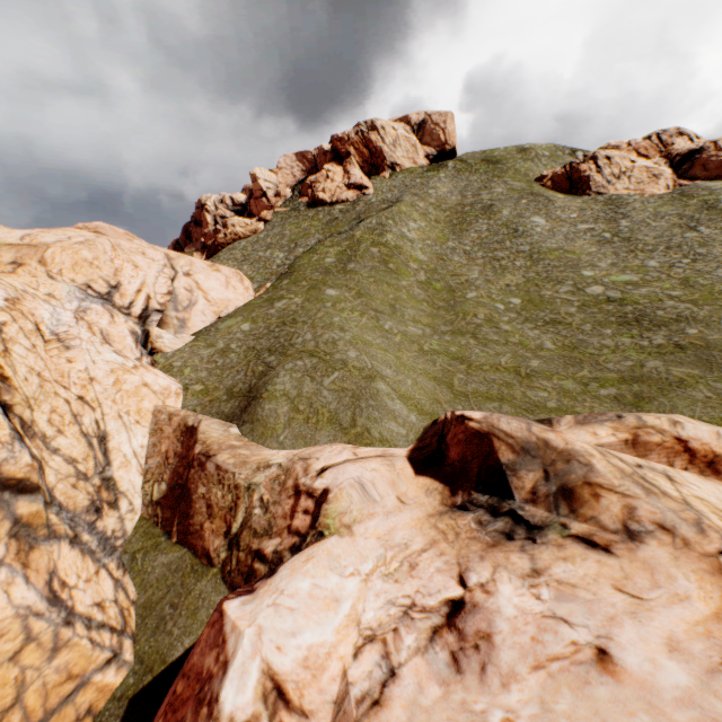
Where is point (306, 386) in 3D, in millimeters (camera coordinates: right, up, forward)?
(-2811, -1304, 18547)

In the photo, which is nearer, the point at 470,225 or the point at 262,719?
the point at 262,719

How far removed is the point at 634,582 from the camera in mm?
7797

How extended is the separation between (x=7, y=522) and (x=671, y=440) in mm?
19872

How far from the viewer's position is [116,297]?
21.9m

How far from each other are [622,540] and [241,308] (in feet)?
90.6

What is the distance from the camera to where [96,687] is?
9664 mm

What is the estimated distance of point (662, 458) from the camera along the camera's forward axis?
1222 cm

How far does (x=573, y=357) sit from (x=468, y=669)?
18916mm

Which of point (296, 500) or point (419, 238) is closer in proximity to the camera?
point (296, 500)

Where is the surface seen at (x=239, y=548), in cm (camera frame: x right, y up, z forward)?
(-407, -630, 1210)

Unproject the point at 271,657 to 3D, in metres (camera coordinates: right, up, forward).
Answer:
(-1.70, -5.61, 6.84)

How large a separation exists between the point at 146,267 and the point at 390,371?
59.1 feet

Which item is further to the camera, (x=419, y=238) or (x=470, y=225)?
(x=470, y=225)

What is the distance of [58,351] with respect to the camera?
1636cm

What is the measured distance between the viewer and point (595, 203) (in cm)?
4425

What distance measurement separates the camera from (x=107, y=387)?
16.5m

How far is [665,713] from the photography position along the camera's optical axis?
5043 millimetres

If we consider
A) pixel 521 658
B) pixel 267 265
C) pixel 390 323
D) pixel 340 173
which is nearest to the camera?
pixel 521 658

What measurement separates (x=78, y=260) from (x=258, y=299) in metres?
12.5

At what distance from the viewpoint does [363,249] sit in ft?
117

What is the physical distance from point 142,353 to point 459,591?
21.6m

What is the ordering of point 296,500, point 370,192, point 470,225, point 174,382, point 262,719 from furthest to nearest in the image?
1. point 370,192
2. point 470,225
3. point 174,382
4. point 296,500
5. point 262,719
